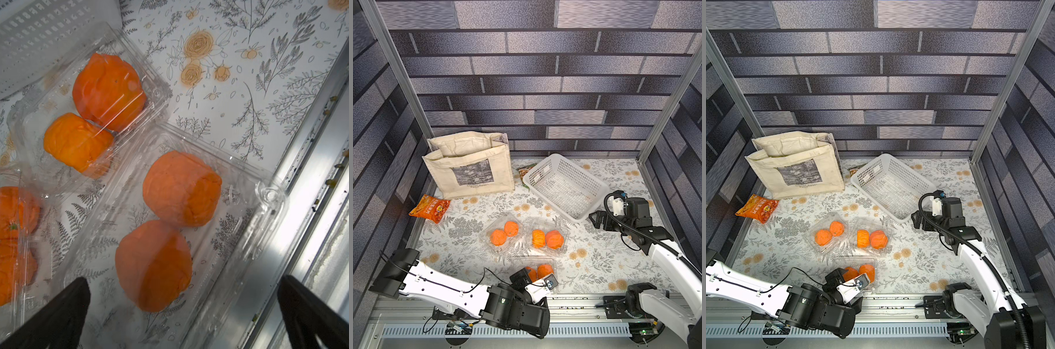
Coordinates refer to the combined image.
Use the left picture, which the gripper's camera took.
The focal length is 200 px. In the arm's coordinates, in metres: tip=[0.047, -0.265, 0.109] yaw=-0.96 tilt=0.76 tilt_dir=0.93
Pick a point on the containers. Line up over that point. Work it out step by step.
Containers: at (268, 193)
Where the gripper would land: (212, 255)
Gap right in the image ≈ 0.056 m
Gap up in the image ≈ 0.054 m
Image right, in the arm's axes = (cos(yaw), sin(yaw)) = (cos(-0.96), sin(-0.96)) = (0.574, -0.819)
Image up, in the arm's axes = (-sin(yaw), cos(yaw)) = (0.819, 0.574)
Move = gap right × image right + gap up × image up = 0.056 × (0.574, -0.819) + 0.054 × (0.819, 0.574) = (0.076, -0.015) m
New position = tip + move = (0.047, -0.265) + (0.076, -0.015) = (0.123, -0.280) m
Distance to move = √(0.076² + (-0.015)²) = 0.077 m
Lined up before moving (within 0.02 m)? 0.077 ≥ 0.02, so no
